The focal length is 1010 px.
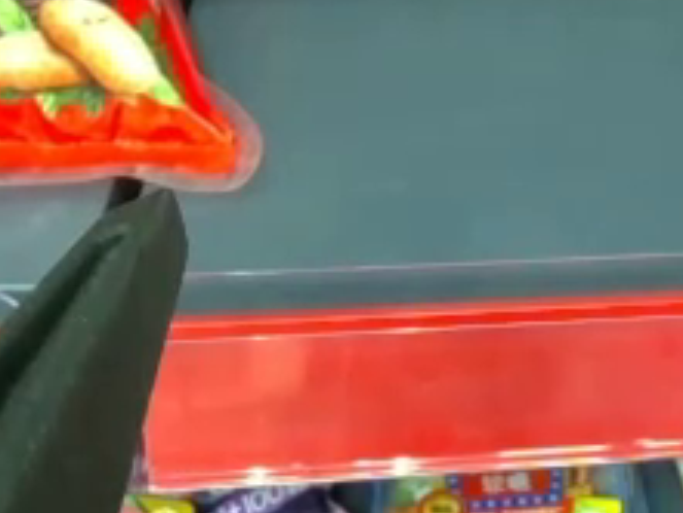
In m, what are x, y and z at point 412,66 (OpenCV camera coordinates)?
(0.021, -0.054, 0.290)

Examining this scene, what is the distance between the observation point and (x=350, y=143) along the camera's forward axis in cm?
26.6

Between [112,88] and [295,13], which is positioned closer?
[112,88]

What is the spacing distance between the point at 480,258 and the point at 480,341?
20 mm

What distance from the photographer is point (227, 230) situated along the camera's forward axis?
0.805 feet

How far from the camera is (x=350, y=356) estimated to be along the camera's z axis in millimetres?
225

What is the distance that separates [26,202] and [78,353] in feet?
0.546

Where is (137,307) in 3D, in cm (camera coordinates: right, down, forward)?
(-2.2, 0.6, 11.8)

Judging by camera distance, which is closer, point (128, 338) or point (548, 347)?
point (128, 338)

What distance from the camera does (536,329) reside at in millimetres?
218

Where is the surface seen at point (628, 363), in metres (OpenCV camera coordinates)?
(0.065, 0.024, 0.220)

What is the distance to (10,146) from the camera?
0.870ft

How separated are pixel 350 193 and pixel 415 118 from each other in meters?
0.034

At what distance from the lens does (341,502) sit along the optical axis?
24.35 inches

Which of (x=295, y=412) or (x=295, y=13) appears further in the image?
(x=295, y=13)

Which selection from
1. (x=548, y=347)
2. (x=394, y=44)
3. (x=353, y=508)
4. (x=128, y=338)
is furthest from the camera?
(x=353, y=508)

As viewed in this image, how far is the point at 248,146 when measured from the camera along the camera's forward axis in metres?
0.262

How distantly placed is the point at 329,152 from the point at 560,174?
0.059m

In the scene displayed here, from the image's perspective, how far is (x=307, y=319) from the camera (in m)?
0.224

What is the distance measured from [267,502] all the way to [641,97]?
1.418ft

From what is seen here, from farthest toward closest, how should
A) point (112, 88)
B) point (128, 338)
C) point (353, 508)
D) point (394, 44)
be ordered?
1. point (353, 508)
2. point (394, 44)
3. point (112, 88)
4. point (128, 338)

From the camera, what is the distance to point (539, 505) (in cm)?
57.9

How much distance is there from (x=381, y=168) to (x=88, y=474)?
6.45 inches
